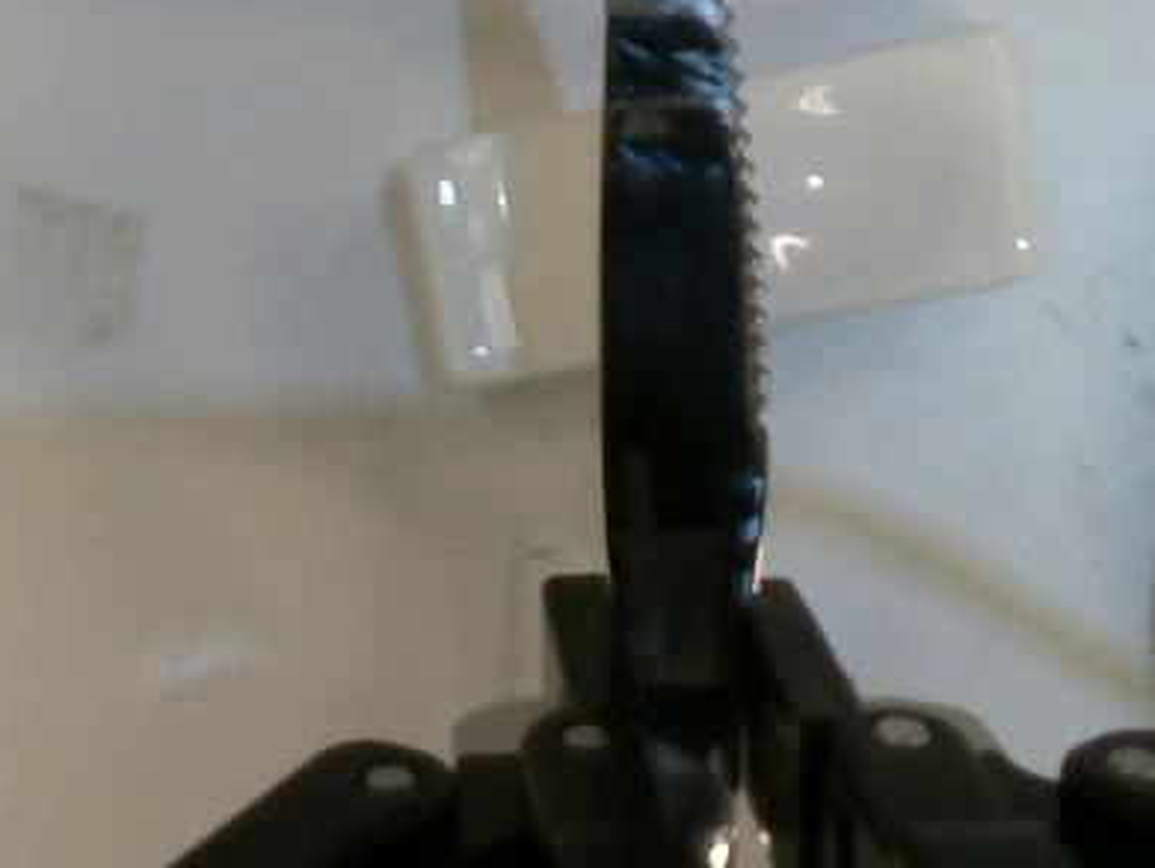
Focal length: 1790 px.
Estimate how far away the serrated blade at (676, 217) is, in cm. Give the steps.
Actual span ≈ 1.3 cm
Edges: (603, 218), (751, 216)
Span in the image = sqrt((751 - 603)^2 + (218 - 216)^2) = 148 px
Distance from the camera = focal length * actual span / span in the image = 1790 * 1.3 / 148 = 15.7 cm
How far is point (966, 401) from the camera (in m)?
0.232
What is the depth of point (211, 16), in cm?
24.4
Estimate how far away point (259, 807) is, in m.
0.132
